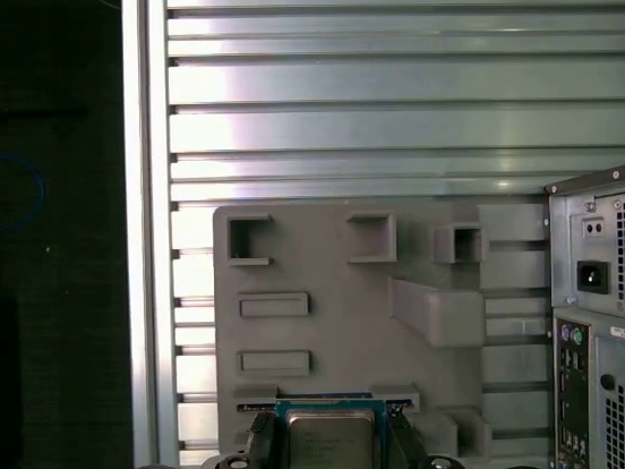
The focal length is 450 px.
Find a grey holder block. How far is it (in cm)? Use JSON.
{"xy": [448, 317], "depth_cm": 22.7}
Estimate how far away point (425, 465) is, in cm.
10.9
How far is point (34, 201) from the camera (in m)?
1.204
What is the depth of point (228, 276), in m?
0.365
